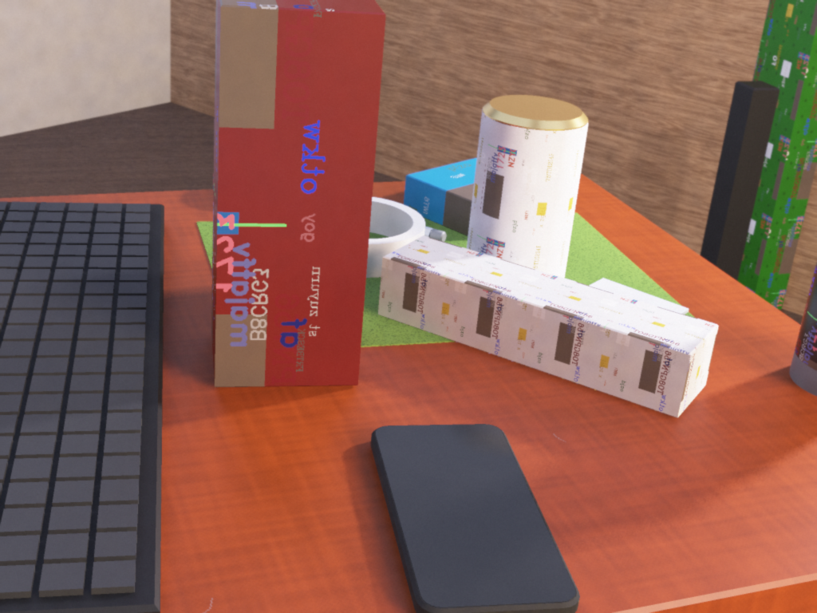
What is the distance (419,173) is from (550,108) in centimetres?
18.1

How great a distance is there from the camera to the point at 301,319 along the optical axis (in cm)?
61.0

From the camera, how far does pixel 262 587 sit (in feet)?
1.561

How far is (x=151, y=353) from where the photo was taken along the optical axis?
61.9 centimetres

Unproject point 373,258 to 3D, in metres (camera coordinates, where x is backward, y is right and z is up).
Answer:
(-0.762, -0.023, 0.032)

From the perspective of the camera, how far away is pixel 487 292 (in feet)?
2.194

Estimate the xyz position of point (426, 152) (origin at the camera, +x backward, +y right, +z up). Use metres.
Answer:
(-3.661, 0.057, 0.484)

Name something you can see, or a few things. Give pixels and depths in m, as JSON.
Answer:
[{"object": "phone", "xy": [468, 522], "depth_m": 0.515}, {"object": "can", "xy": [527, 180], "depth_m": 0.709}]

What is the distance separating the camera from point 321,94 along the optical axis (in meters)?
0.560

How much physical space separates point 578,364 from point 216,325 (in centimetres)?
20.2

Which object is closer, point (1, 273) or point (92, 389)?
point (92, 389)

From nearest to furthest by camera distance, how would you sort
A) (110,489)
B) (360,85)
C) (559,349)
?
(110,489)
(360,85)
(559,349)

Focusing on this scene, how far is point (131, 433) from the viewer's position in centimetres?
54.1

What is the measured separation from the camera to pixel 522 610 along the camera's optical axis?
466 millimetres

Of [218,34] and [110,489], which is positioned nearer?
[110,489]

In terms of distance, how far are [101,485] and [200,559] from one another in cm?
5.5

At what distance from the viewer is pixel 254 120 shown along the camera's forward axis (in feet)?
1.836

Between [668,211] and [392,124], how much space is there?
979 millimetres
